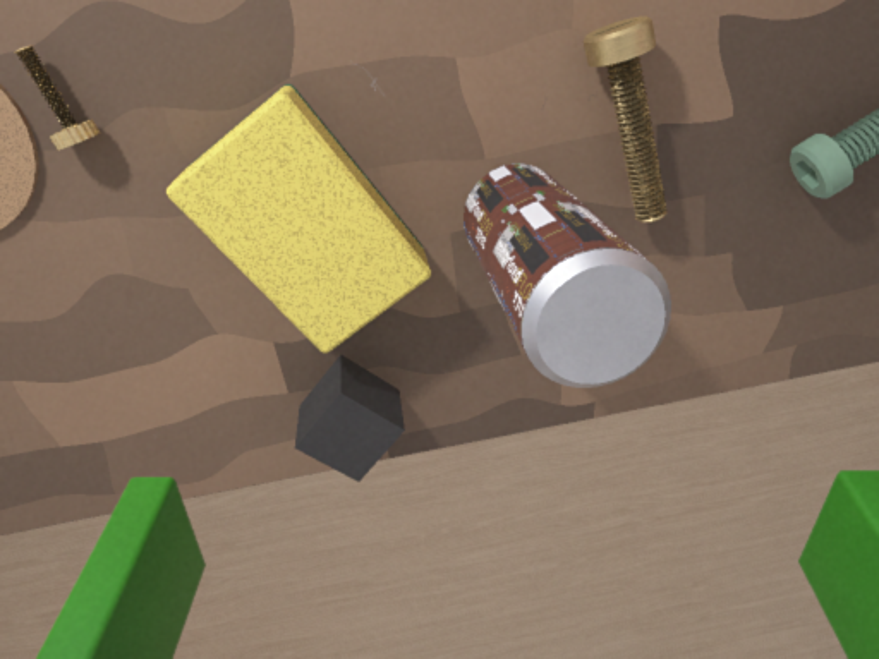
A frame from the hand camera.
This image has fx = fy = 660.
Question: In this image, how far are the gripper's fingertips from the cube near (349, 419)?
Answer: 238 mm

Question: Determine if the bolt near (55, 103) is positioned left of the end effector. True or false?
Answer: true

Question: How far is the can from the end effector fingertips?
Answer: 122 mm

